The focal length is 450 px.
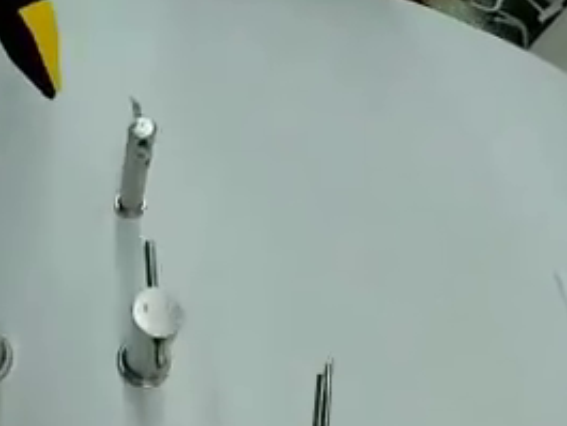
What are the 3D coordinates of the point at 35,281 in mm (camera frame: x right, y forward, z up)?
(-126, 203, -31)

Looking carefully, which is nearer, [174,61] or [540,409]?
[540,409]

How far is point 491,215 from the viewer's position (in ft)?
1.22

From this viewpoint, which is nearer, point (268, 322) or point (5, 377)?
point (5, 377)

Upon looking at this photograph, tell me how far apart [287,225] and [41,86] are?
16.5 cm

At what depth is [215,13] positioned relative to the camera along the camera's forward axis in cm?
39.3

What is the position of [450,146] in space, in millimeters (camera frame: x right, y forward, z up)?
(157, 408, 66)

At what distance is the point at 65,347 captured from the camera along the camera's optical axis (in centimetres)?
19.1

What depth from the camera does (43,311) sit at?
0.646 feet

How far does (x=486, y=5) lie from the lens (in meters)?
2.11

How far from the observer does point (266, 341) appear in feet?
0.76

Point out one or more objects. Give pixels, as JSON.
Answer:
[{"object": "cotter pin", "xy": [322, 420]}]

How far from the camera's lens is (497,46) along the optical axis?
0.66 metres

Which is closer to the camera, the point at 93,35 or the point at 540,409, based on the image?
the point at 540,409

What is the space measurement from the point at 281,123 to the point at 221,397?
20.4 centimetres

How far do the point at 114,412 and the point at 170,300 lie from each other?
0.242ft

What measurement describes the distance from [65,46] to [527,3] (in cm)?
347.0

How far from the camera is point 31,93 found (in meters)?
0.27
